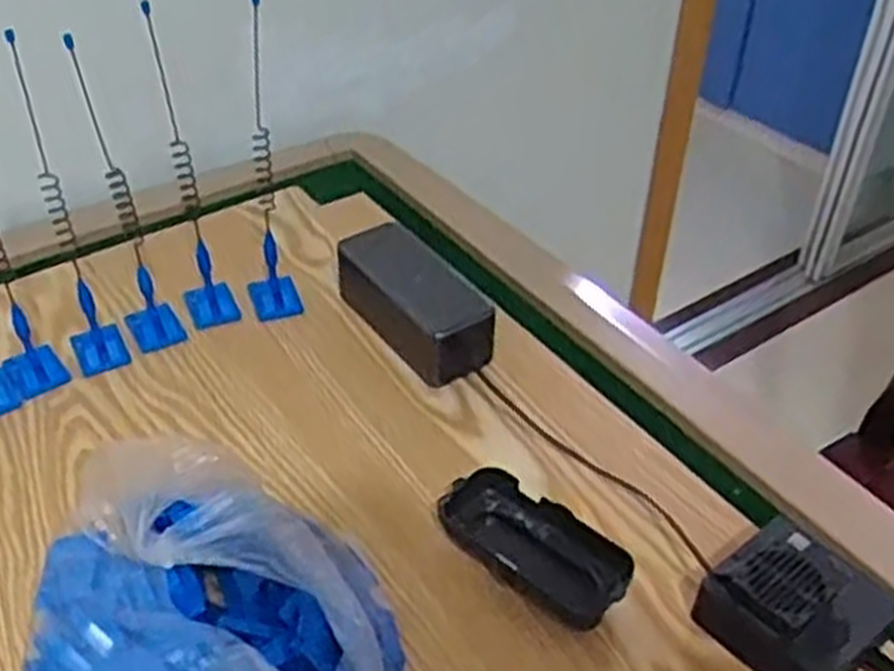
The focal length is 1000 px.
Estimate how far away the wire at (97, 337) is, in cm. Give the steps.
Endpoints: (4, 29), (124, 365)
Actual size ≈ 23.0 cm
Size in pixels = √((124 - 4)² + (365 - 29)²) = 357 px
Distance = focal length × actual size / size in pixels = 1000 × 23.0 / 357 = 64.4 cm
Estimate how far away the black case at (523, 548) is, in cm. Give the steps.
Endpoints: (451, 483), (617, 603)
Actual size ≈ 11.5 cm
Size in pixels = √((617 - 451)² + (603 - 483)²) = 205 px
Distance = focal length × actual size / size in pixels = 1000 × 11.5 / 205 = 56.1 cm
